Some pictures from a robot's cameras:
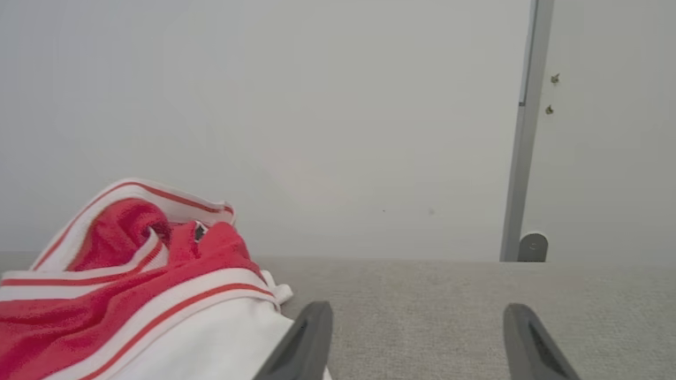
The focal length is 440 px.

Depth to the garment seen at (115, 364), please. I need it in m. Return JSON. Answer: {"value_m": 0.20}
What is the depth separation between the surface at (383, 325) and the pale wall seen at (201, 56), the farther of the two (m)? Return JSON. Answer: {"value_m": 0.26}
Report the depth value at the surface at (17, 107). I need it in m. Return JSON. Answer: {"value_m": 0.62}
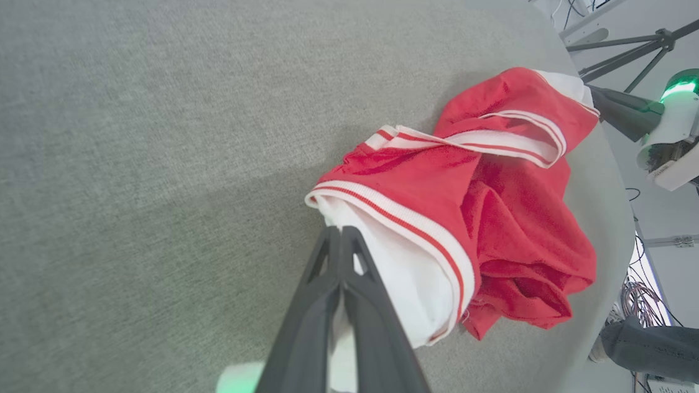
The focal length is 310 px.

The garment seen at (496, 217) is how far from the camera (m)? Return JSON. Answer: {"value_m": 0.22}
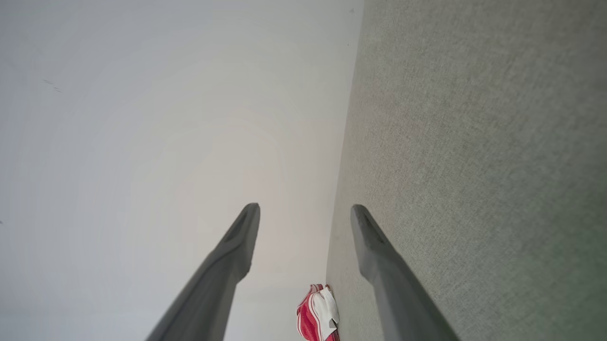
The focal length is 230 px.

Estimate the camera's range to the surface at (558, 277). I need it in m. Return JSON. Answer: {"value_m": 0.09}
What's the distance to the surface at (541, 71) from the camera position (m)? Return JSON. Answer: {"value_m": 0.09}
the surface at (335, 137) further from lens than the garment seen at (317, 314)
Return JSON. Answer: {"value": true}
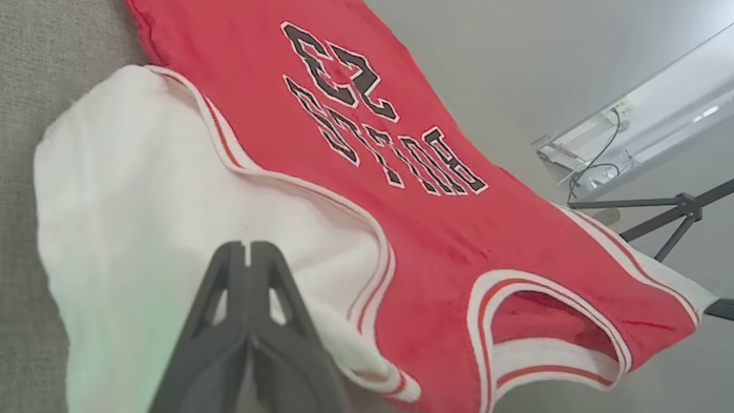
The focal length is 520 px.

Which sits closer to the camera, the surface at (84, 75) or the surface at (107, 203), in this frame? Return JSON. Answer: {"value": "surface at (107, 203)"}
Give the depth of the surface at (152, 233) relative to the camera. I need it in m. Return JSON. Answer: {"value_m": 0.14}
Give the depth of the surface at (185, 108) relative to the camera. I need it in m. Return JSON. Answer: {"value_m": 0.17}
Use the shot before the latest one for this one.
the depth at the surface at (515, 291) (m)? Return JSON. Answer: {"value_m": 0.11}
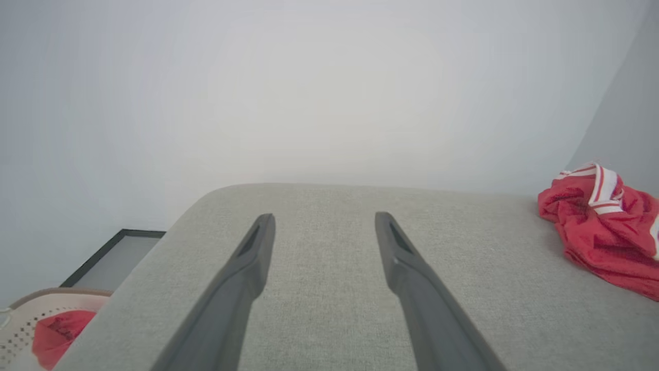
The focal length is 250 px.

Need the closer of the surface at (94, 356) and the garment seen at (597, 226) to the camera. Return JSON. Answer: {"value": "surface at (94, 356)"}
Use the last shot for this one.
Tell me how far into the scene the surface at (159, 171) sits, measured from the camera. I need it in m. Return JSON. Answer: {"value_m": 0.75}
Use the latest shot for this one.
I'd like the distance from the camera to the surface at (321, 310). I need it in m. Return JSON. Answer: {"value_m": 0.26}
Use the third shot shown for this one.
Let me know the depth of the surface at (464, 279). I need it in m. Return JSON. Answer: {"value_m": 0.14}
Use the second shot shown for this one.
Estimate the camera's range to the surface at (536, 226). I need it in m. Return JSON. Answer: {"value_m": 0.23}
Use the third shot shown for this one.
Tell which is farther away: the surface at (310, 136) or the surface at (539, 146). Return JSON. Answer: {"value": "surface at (310, 136)"}
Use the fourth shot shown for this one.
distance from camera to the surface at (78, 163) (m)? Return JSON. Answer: {"value_m": 0.15}
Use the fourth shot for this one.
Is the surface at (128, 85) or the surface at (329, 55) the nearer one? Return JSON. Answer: {"value": "surface at (128, 85)"}
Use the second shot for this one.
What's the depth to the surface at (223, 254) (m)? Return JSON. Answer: {"value_m": 0.17}
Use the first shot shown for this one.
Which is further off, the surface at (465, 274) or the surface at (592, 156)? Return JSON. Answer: {"value": "surface at (592, 156)"}
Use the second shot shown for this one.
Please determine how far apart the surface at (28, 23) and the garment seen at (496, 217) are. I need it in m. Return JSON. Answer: {"value_m": 0.30}
